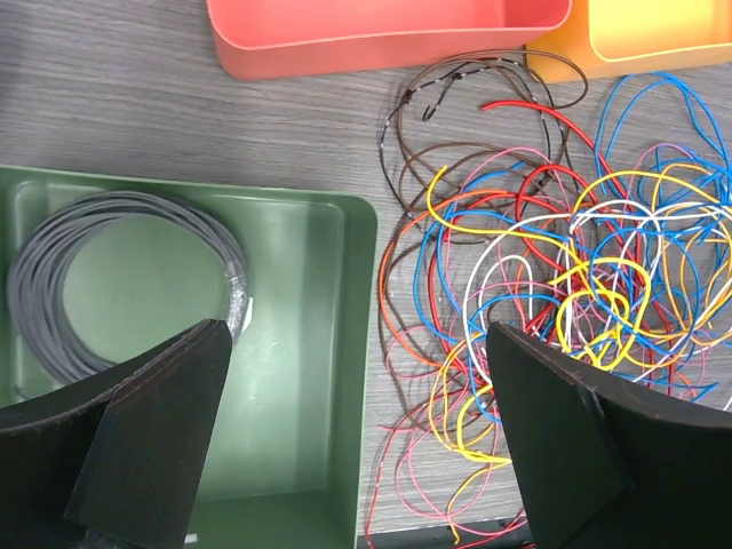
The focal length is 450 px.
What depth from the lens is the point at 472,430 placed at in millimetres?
326

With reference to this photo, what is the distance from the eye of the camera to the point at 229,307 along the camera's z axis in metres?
0.253

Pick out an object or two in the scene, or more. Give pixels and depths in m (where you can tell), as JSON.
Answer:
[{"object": "coiled grey cable", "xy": [104, 276]}, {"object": "green tray", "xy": [310, 379], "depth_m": 0.284}]

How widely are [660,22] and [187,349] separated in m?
0.384

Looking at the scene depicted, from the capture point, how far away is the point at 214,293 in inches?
10.19

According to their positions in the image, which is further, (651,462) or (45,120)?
(45,120)

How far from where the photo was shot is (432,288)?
0.939 feet

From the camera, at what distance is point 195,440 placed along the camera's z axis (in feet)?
0.392

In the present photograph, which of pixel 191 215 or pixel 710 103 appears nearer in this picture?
pixel 191 215

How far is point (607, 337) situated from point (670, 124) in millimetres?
168

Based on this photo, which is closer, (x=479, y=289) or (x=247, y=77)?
(x=247, y=77)

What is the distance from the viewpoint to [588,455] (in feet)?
0.273

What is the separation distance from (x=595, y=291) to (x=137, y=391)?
0.311m

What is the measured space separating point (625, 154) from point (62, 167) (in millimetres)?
362

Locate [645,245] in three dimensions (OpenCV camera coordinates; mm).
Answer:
(213, -24, 341)

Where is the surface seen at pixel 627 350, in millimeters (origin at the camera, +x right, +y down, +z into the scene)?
(207, 59, 354)

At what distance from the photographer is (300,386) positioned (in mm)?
283

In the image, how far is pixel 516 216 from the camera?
0.296 metres
